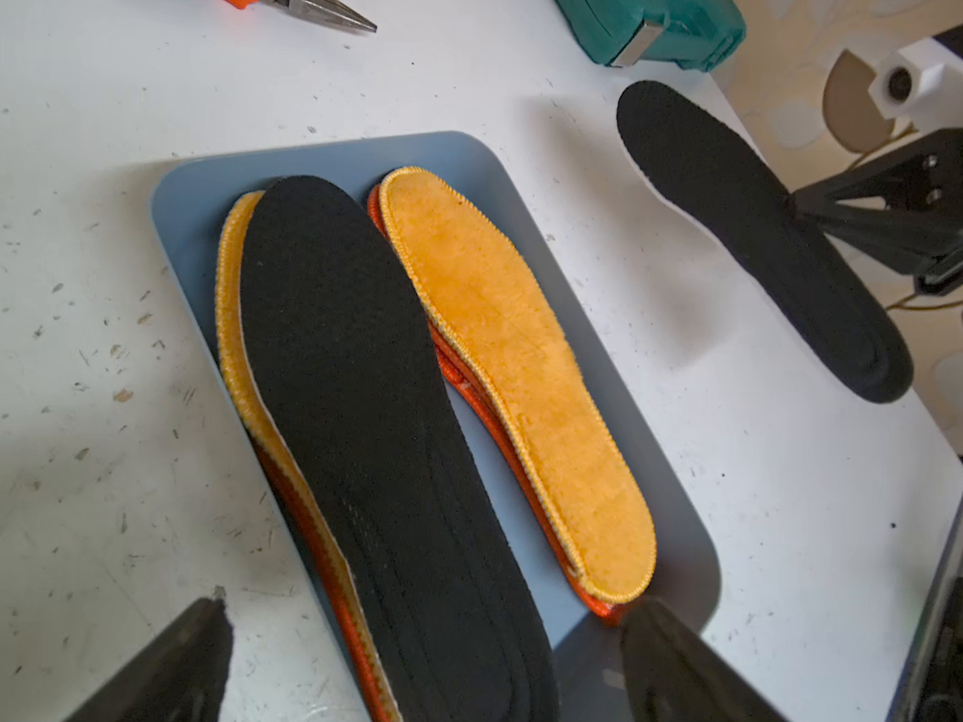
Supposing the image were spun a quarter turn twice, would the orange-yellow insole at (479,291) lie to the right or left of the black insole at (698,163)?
Right.
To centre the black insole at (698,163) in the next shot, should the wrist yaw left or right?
Right.
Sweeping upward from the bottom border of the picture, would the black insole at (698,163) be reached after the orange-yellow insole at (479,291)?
Yes.
